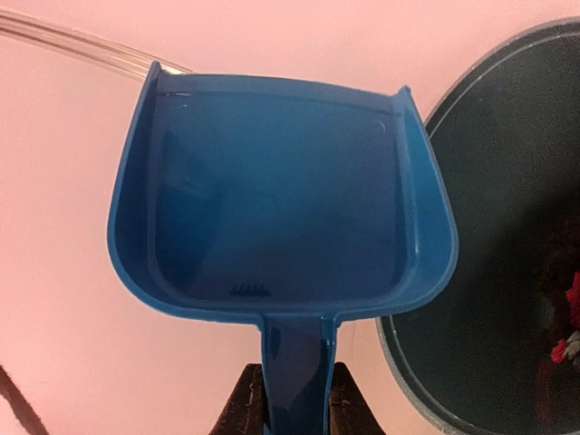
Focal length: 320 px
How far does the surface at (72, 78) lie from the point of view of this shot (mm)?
Somewhere near 365 millimetres.
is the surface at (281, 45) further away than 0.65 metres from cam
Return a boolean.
False
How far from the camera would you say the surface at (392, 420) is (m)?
Around 0.362 metres.
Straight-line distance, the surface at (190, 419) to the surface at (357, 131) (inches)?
Looks like 12.3 inches.
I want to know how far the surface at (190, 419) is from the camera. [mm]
275 millimetres.
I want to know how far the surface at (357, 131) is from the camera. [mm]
Roughly 132 millimetres.
